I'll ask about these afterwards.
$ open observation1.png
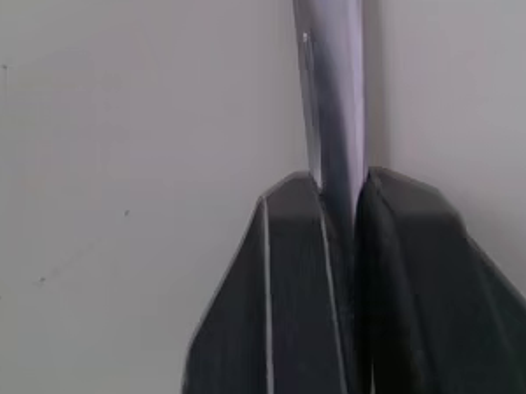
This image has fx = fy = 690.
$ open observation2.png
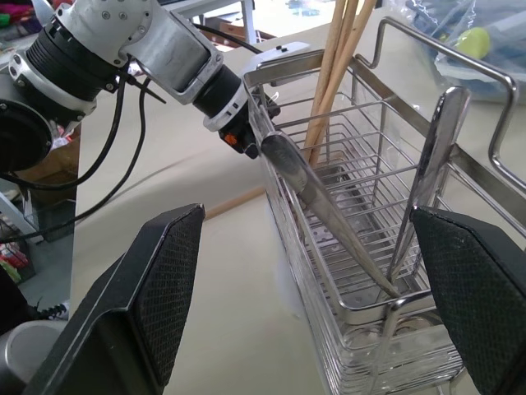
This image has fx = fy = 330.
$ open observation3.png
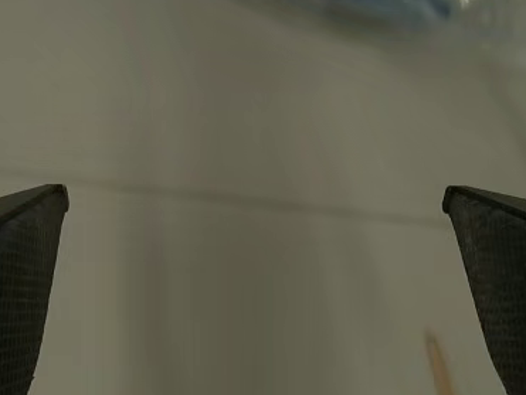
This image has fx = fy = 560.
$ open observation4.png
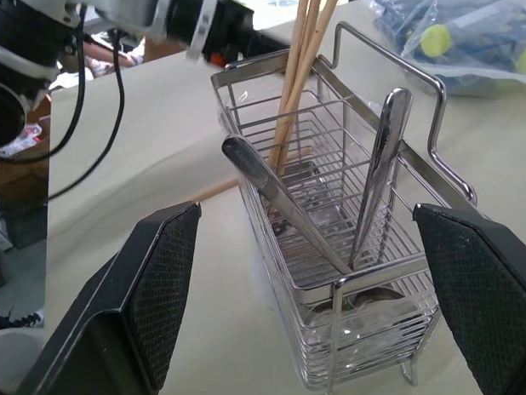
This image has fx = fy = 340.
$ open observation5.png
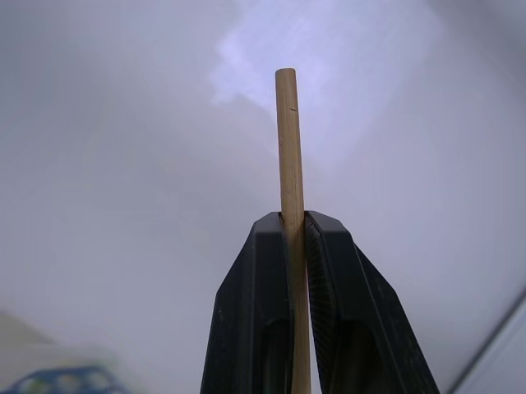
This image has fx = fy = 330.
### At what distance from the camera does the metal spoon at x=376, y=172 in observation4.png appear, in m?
0.170 m

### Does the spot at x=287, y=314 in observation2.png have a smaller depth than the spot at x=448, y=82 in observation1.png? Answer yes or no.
no

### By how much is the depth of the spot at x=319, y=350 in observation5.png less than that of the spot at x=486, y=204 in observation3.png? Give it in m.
0.024 m

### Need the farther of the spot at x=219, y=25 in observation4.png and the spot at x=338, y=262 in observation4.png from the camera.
the spot at x=219, y=25 in observation4.png

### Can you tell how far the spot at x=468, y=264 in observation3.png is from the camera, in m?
0.102 m

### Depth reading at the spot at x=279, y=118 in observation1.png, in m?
0.101 m

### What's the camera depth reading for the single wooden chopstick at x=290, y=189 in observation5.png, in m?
0.101 m

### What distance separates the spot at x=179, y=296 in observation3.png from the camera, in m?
0.235 m

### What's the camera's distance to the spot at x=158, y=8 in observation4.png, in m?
0.257 m

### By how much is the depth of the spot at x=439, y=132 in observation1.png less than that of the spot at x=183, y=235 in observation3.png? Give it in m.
0.152 m

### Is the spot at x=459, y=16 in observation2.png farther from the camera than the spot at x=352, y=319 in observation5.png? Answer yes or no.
yes

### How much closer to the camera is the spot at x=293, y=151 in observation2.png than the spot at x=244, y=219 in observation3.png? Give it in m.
0.142 m

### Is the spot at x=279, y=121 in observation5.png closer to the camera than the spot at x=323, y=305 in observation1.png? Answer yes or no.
no

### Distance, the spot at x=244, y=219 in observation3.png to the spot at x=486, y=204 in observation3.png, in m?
0.174 m

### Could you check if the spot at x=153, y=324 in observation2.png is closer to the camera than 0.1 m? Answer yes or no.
yes

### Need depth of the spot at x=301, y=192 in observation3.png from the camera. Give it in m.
0.279 m

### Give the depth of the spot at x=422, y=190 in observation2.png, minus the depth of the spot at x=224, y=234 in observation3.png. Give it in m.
-0.108 m

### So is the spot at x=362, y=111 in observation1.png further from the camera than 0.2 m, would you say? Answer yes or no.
no

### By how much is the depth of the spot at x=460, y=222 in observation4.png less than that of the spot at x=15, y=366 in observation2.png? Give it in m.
0.288 m

